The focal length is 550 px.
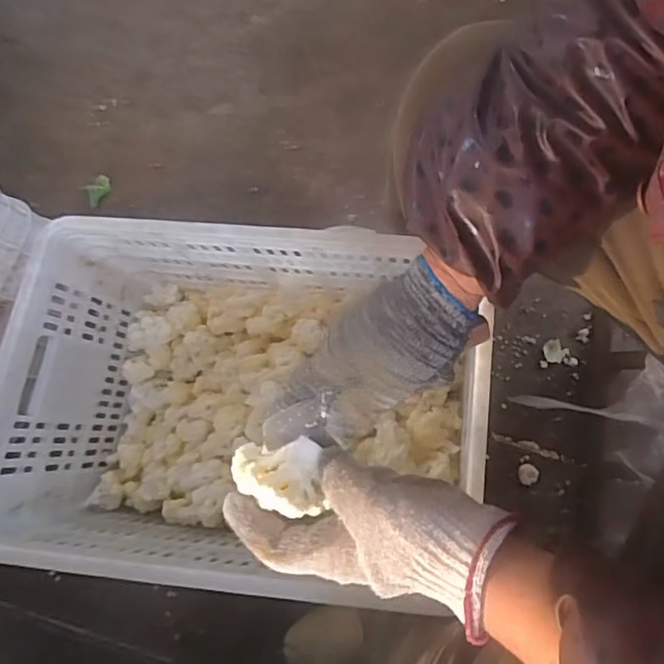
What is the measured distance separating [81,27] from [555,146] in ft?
3.382

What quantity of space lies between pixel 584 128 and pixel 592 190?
0.130ft

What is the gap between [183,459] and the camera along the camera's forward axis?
30.39 inches

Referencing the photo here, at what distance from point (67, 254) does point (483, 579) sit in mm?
576

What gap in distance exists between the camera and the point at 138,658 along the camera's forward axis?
0.745m

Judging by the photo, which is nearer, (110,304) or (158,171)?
(110,304)

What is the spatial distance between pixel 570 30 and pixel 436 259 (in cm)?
15.0

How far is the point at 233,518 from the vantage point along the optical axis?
0.383 metres

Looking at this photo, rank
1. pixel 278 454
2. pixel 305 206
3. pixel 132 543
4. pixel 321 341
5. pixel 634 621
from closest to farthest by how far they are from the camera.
pixel 634 621
pixel 278 454
pixel 132 543
pixel 321 341
pixel 305 206

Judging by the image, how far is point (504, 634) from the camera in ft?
1.080

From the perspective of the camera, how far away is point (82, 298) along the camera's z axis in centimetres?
72.6

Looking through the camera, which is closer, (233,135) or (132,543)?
(132,543)

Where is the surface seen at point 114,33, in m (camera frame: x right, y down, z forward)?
(-0.393, -0.549, 1.009)

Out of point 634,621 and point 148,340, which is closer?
point 634,621

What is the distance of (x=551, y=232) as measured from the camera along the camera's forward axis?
309 mm

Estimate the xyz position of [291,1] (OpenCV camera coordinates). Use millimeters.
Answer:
(-80, -649, 1033)

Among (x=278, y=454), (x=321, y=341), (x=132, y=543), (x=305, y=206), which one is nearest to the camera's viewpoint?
(x=278, y=454)

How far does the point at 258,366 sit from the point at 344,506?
0.409 metres

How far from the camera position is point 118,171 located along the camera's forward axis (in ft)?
3.117

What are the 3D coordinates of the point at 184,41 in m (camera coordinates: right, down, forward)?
(-0.267, -0.530, 0.991)

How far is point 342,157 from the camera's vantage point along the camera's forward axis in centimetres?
92.5

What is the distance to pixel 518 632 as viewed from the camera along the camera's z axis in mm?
321

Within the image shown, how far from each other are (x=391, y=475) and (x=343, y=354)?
108mm
